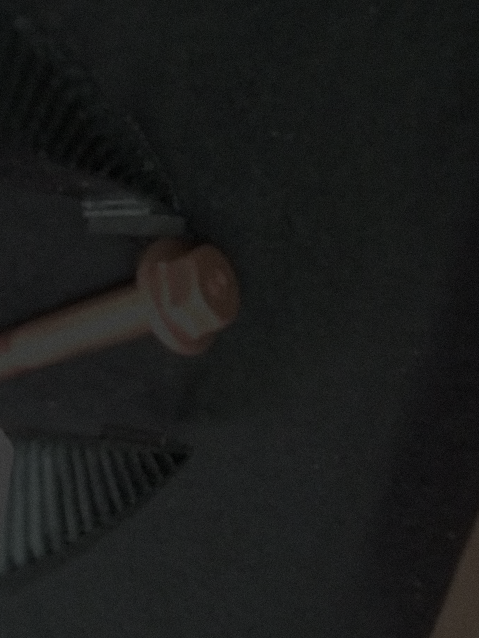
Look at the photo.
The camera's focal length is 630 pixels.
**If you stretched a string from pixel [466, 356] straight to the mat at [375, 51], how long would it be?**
They're about 59 mm apart.

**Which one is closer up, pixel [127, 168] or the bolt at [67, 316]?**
Pixel [127, 168], it seems.

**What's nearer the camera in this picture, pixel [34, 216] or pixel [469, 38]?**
Going with pixel [469, 38].

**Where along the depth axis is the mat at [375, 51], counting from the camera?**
Estimated at 109 mm.

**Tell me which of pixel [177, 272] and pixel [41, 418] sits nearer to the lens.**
Pixel [177, 272] is nearer the lens.

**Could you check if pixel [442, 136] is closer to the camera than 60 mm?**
no

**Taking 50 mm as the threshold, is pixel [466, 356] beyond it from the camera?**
yes

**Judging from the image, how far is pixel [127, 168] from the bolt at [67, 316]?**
Looks like 40 mm.

